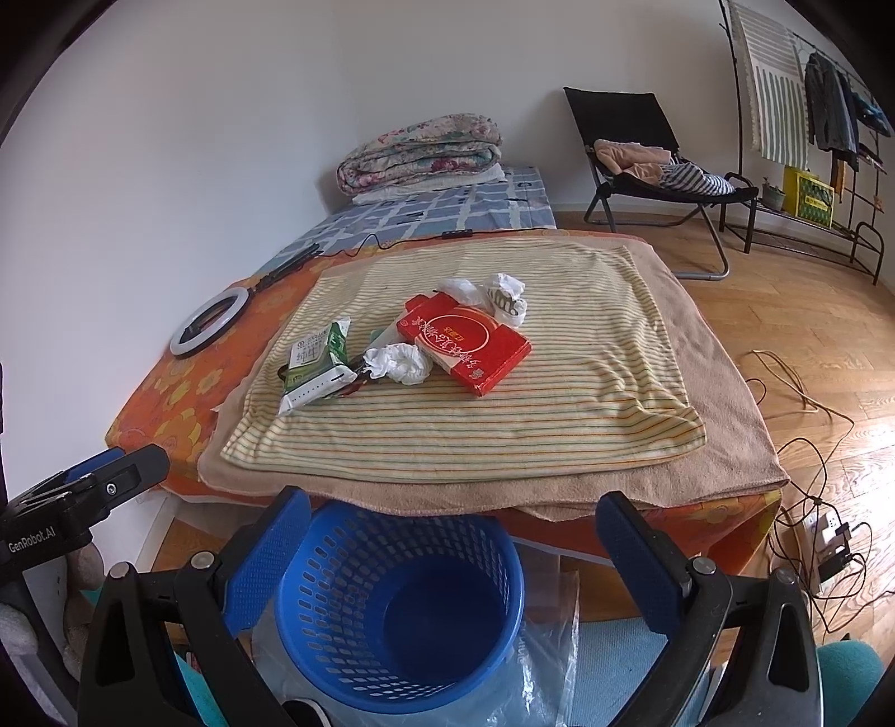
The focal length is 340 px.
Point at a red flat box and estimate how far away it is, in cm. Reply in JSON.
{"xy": [467, 347], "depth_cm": 34.8}
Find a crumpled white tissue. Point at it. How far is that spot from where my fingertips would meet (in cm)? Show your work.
Where the fingertips would meet: pixel (453, 483), depth ~ 12.9 cm
Crumpled white tissue: pixel (400, 364), depth ~ 36.0 cm
Ahead = object depth - fingertip depth = 36.0 - 12.9 = 23.1 cm
Right of the fingertips ~ -5.4 cm
Down from the fingertips ~ -6.2 cm
Total distance = sqrt(ahead**2 + right**2 + down**2) = sqrt(23.1**2 + (-5.4)**2 + (-6.2)**2) = 24.5 cm
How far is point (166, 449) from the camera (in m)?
0.400
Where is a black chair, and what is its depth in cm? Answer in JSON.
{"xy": [626, 118], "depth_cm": 112.4}
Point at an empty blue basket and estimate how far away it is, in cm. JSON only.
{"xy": [400, 604], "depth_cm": 47.1}
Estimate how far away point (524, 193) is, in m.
1.045
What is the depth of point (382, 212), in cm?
115.0
